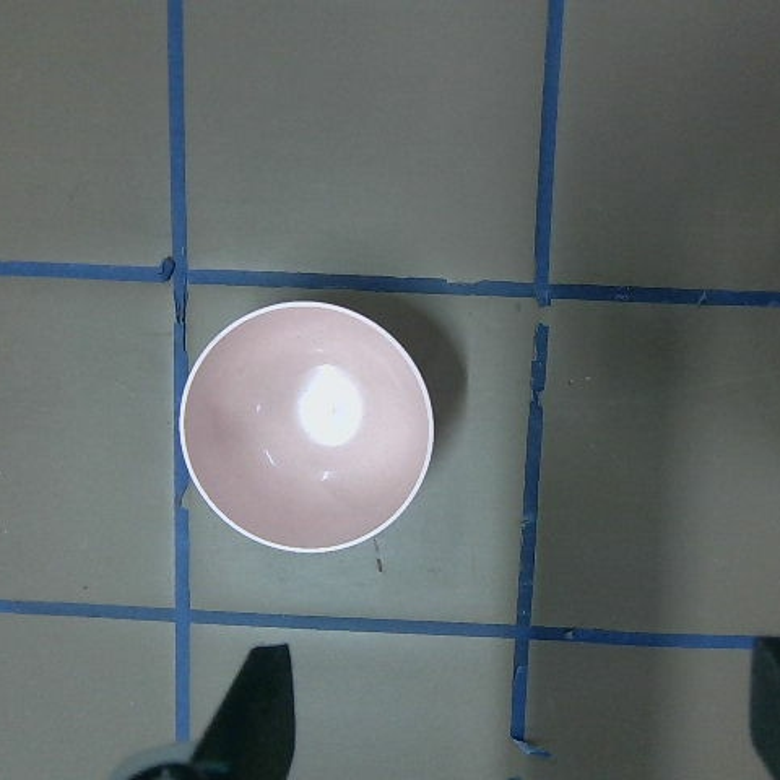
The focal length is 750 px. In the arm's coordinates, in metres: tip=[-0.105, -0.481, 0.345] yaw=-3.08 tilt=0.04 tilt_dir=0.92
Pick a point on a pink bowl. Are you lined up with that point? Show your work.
Pink bowl: pixel (307, 429)
Spot straight below the gripper: (488, 408)
Error right in the picture ~ -0.122 m
Error up in the picture ~ -0.013 m
Picture right, in the arm's axes = (cos(yaw), sin(yaw)) = (cos(-3.08), sin(-3.08)) = (-0.998, -0.062)
Picture up, in the arm's axes = (-sin(yaw), cos(yaw)) = (0.062, -0.998)
Move = error right * picture right + error up * picture up = -0.122 * (-0.998, -0.062) + (-0.013) * (0.062, -0.998) = (0.121, 0.021) m
Target = tip + move = (-0.105, -0.481) + (0.121, 0.021) = (0.016, -0.460) m
Distance to move = sqrt(0.121**2 + 0.021**2) = 0.123 m
Lined up (within 0.02 m)? 0.123 >= 0.02, so no
